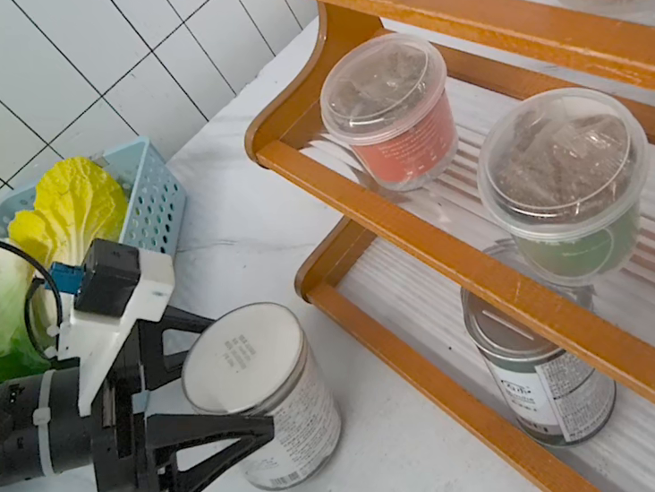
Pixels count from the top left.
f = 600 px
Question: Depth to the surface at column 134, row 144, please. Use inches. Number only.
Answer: 28.8

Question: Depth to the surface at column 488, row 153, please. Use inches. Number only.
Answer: 11.2

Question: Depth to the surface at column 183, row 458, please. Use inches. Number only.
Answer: 20.1

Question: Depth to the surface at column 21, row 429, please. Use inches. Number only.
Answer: 15.1

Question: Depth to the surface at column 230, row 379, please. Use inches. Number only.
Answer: 17.3

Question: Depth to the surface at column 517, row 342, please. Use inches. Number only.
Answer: 12.4

